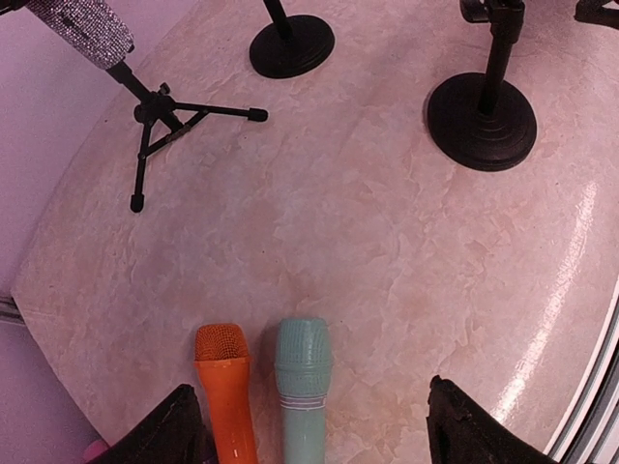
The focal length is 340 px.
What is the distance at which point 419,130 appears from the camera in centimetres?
31.3

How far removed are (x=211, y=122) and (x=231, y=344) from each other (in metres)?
0.262

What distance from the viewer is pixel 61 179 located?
44.9 centimetres

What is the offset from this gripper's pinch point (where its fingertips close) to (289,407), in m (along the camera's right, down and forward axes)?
(-0.017, 0.080, 0.139)

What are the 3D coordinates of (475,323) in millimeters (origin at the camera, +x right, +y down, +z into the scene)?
(134, 74, 249)

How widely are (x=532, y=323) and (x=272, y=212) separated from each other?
257 mm

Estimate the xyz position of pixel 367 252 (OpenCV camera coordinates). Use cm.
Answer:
(4.9, 1.7, 29.1)

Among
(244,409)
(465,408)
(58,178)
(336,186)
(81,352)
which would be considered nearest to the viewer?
(465,408)

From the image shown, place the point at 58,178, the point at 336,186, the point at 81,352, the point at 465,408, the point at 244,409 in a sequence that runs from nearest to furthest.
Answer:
1. the point at 465,408
2. the point at 244,409
3. the point at 336,186
4. the point at 81,352
5. the point at 58,178

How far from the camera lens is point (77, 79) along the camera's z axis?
397mm

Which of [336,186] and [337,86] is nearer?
[336,186]

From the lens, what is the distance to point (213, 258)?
0.329m

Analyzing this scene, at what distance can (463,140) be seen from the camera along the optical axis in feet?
0.942

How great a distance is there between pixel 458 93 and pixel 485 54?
0.086 m

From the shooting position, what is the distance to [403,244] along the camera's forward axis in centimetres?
28.5

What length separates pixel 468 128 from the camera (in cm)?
28.8

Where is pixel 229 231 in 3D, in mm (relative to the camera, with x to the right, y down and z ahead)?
(-80, -1, 333)

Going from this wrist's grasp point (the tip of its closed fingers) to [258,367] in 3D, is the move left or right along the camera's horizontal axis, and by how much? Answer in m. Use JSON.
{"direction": "left", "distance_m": 0.047}

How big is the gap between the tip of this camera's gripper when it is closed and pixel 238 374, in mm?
179

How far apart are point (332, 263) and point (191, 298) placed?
14.4cm

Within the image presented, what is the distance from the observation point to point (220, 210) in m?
0.344

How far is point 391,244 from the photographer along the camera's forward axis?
0.288 m

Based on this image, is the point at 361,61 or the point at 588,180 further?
the point at 361,61

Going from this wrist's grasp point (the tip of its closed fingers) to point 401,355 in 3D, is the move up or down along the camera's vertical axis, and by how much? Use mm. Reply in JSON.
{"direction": "down", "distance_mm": 48}

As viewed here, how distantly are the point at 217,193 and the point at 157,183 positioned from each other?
9.3 cm

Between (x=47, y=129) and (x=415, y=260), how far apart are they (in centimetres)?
52.6

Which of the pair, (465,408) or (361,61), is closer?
(465,408)
